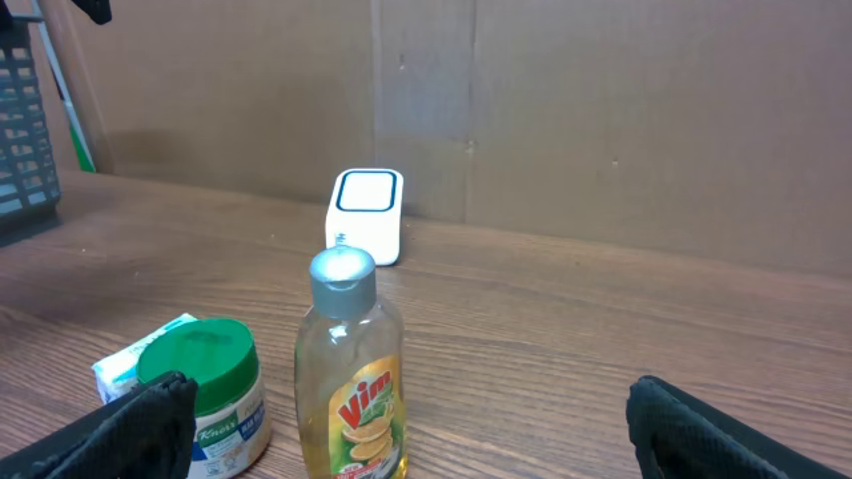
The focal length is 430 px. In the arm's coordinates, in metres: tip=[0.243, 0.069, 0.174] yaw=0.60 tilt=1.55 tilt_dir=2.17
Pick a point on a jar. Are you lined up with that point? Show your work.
Jar: pixel (205, 350)
Spot straight below the gripper: below the picture
Error right in the picture ≈ -0.133 m
Error up in the picture ≈ 0.136 m
Picture right, in the arm's axes = (cos(yaw), sin(yaw)) = (cos(0.60), sin(0.60)) = (0.825, 0.565)
Picture up, in the arm's axes = (-sin(yaw), cos(yaw)) = (-0.565, 0.825)
Move = error right × picture right + error up × picture up = -0.133 × (0.825, 0.565) + 0.136 × (-0.565, 0.825) = (-0.187, 0.037) m
Target = tip + move = (0.243, 0.069) + (-0.187, 0.037) = (0.056, 0.106) m
Length of the move = √((-0.187)² + 0.037²) = 0.191 m
Lined up (within 0.02 m)? 0.191 ≥ 0.02, so no
